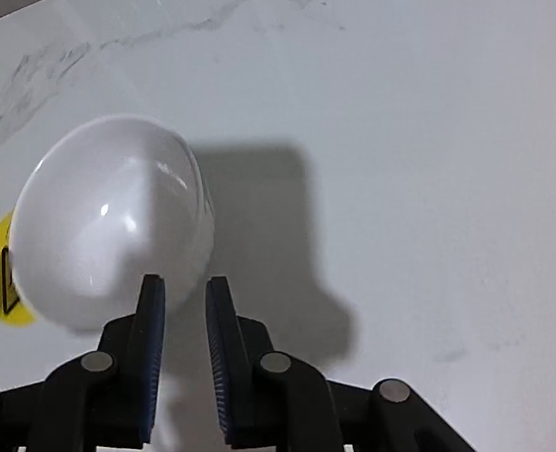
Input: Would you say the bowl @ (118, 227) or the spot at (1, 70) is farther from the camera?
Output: The spot at (1, 70) is more distant.
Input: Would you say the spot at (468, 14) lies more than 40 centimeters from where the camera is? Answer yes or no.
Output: no
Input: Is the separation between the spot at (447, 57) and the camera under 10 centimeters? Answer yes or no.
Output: no
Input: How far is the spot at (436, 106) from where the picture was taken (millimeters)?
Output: I'd estimate 218 millimeters.
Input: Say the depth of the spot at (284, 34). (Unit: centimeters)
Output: 25.7 centimeters or so.
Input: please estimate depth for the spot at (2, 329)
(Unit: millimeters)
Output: Maybe 229 millimeters.
